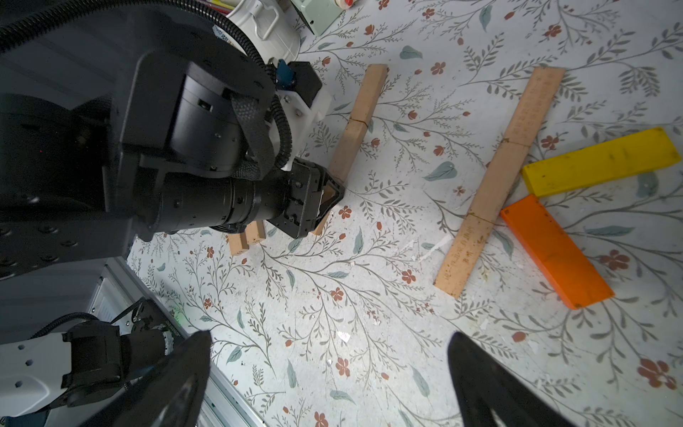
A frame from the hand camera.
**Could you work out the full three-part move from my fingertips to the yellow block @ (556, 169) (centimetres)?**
Right: 19.8cm, up: 2.3cm, forward: 14.3cm

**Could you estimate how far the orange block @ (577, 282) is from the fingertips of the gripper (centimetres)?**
About 22.0cm

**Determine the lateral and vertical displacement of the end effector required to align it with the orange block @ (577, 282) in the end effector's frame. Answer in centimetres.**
Right: 19.7cm, down: 4.6cm

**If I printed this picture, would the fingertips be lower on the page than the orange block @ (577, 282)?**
Yes

